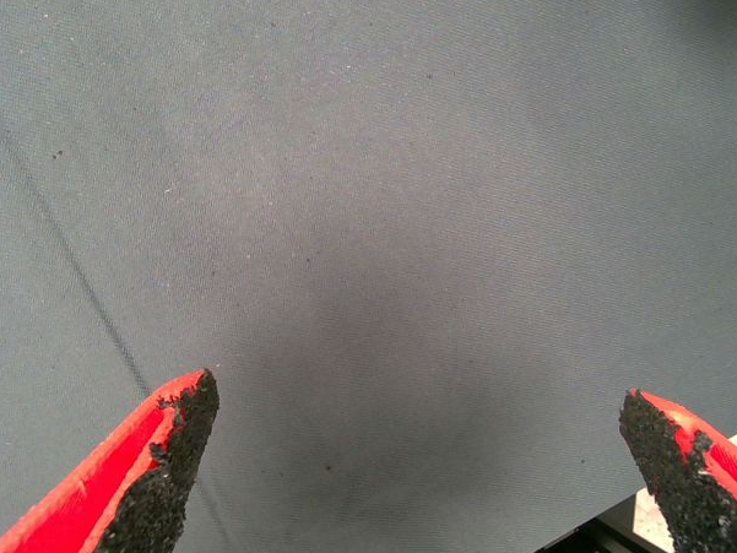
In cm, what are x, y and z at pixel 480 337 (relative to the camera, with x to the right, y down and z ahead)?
(4.5, 2.5, 19.3)

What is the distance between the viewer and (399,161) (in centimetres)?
18.3

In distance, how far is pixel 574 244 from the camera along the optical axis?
0.20 meters

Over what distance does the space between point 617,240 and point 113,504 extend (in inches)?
7.89

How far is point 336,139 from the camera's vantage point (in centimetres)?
17.9

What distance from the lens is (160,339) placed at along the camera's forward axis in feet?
0.57

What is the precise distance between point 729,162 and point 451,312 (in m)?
0.14

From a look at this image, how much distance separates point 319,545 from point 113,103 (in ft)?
0.60

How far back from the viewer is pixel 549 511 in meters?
0.20

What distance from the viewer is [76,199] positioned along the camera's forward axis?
166mm

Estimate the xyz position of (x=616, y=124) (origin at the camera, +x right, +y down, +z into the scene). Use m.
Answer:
(0.103, -0.063, 0.196)

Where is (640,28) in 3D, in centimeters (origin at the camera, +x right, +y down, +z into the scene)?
(11.3, -10.3, 19.5)

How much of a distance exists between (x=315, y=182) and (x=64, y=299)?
0.321ft

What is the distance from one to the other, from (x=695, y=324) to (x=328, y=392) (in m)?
0.17

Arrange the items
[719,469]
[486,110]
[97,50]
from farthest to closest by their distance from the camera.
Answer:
[486,110], [97,50], [719,469]

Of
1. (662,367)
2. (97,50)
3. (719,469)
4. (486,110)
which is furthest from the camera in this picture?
(662,367)

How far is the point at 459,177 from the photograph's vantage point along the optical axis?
18.7 cm

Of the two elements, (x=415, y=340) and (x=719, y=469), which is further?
(x=415, y=340)

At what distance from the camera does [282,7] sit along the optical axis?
17.2cm

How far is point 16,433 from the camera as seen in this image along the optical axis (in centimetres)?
16.8

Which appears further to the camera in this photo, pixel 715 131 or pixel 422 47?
pixel 715 131

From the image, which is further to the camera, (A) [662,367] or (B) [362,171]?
(A) [662,367]

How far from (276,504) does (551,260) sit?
0.15 metres
